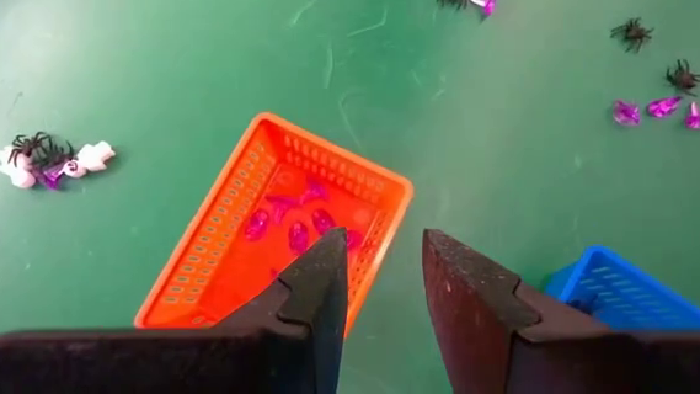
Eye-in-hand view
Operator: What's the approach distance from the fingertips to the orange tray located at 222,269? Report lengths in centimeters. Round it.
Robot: 15
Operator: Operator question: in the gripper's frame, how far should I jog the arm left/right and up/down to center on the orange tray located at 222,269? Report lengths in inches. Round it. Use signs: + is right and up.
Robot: (-4, -4)
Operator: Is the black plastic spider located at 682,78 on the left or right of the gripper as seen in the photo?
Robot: right
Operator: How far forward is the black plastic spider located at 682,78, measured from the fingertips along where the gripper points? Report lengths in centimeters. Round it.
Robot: 24
